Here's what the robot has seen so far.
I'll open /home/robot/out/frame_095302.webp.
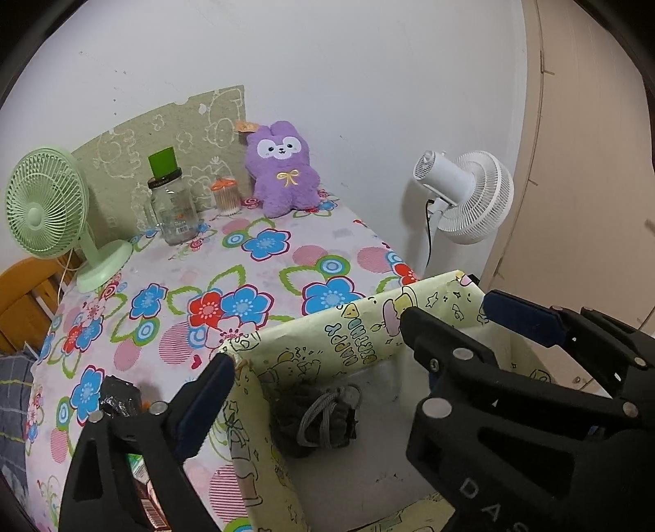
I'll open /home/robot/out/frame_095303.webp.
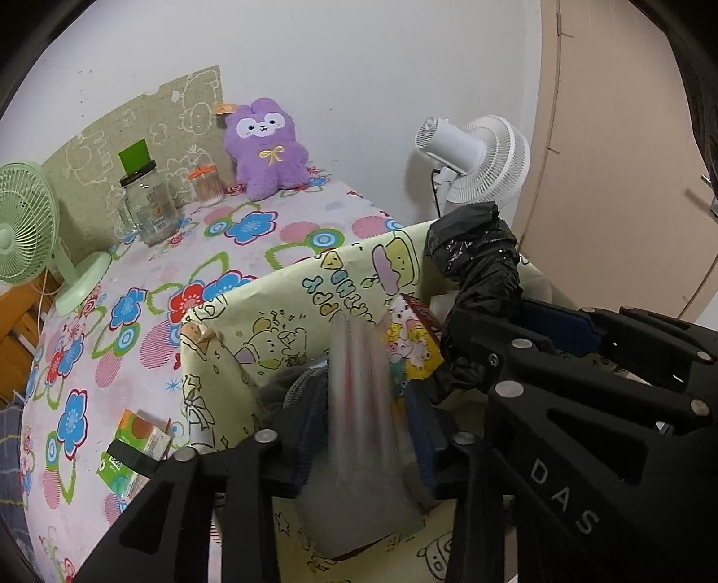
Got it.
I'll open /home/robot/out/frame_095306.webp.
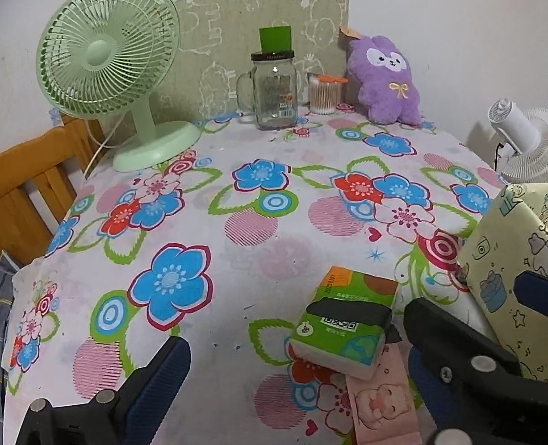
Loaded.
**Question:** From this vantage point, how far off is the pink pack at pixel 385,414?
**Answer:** 4.8 in.

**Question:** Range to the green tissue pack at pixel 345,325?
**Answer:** 6.1 in.

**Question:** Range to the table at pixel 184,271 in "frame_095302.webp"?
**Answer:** 14.4 in.

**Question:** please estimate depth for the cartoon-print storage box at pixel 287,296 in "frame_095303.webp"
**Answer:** 5.8 in.

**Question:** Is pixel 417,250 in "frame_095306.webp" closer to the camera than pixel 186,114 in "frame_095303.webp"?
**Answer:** Yes.

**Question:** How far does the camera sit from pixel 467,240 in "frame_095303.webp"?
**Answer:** 5.4 in.

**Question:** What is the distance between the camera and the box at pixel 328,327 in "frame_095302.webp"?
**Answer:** 6.5 in.

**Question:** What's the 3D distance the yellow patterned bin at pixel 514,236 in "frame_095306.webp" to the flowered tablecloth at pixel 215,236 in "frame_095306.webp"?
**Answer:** 10.1 in.

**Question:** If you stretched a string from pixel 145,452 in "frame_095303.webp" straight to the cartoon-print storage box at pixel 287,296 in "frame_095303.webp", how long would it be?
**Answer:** 6.6 in.

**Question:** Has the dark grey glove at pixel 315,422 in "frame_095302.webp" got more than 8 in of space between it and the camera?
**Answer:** No.

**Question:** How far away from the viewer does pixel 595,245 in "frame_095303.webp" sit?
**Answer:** 28.2 in.

